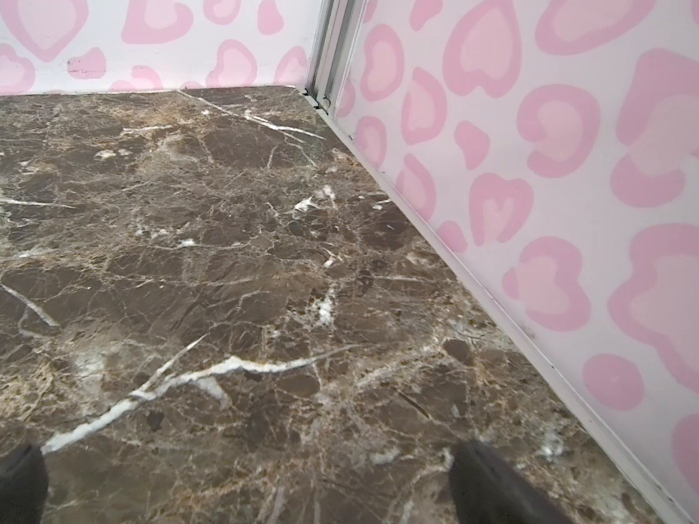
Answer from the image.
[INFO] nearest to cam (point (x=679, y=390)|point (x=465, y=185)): Point (x=679, y=390)
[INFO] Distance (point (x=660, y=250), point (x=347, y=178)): 20 cm
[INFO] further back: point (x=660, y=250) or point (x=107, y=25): Point (x=107, y=25)
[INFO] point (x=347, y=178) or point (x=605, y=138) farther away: Point (x=347, y=178)
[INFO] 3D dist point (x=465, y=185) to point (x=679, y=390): 18 cm
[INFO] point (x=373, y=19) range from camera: 44 cm
